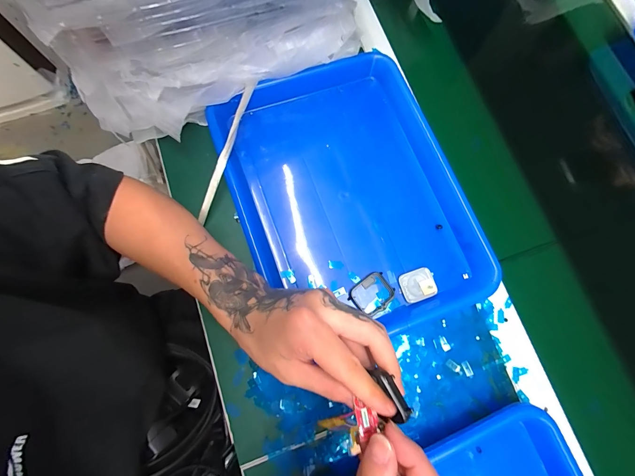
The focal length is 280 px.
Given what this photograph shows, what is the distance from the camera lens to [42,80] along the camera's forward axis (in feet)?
3.39

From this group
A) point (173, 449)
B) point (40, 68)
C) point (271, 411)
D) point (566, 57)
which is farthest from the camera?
point (40, 68)

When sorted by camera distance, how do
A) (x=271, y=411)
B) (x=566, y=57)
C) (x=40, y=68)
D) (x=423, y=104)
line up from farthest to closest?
1. (x=40, y=68)
2. (x=566, y=57)
3. (x=423, y=104)
4. (x=271, y=411)

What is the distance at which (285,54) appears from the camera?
32.2cm

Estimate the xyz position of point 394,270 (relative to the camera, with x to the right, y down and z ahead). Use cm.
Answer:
(9.0, 3.7, 32.4)

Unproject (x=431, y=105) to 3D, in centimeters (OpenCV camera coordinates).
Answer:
(20.7, -24.1, 50.9)

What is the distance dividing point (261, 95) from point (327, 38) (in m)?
0.10

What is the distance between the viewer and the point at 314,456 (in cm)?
28.2

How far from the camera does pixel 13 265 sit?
0.733ft

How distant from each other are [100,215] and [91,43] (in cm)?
15.0

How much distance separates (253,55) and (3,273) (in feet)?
1.00

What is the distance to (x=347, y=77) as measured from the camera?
1.206 feet

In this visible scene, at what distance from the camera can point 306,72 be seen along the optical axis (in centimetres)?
34.9

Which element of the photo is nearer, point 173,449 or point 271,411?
point 271,411

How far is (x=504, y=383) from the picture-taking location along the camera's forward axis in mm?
307

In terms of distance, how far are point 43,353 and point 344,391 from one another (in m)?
0.25

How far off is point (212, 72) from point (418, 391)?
1.327 ft

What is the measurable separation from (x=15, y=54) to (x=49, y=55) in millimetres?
109

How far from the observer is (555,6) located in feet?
1.88

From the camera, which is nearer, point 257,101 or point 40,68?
point 257,101

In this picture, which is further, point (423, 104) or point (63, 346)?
point (423, 104)

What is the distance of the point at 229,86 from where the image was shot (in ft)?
1.05

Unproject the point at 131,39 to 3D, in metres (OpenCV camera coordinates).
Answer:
(-0.159, -0.169, 0.238)
